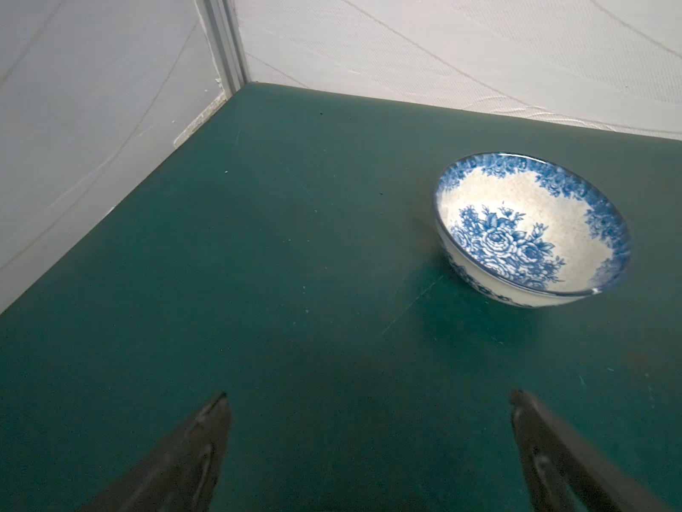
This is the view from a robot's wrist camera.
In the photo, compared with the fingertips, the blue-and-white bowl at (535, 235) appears higher.
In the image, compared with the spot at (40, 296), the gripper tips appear lower.
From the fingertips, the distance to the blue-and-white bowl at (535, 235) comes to 19.2 centimeters.
